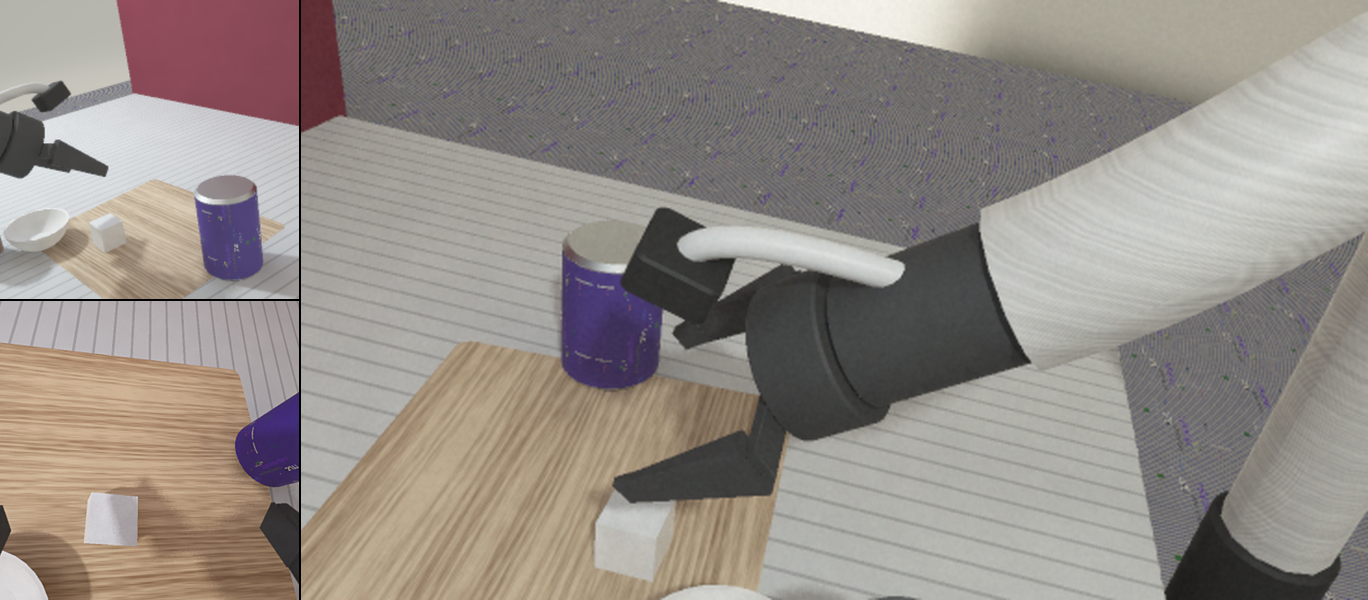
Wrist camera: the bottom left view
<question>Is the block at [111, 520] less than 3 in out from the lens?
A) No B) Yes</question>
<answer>A</answer>
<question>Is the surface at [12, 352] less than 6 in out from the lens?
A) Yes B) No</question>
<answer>B</answer>
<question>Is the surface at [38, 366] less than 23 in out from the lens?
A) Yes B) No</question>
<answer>A</answer>
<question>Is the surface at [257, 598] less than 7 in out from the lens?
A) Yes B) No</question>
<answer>B</answer>
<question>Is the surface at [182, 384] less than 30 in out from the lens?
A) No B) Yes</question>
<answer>B</answer>
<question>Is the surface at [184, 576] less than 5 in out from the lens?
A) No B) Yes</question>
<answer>A</answer>
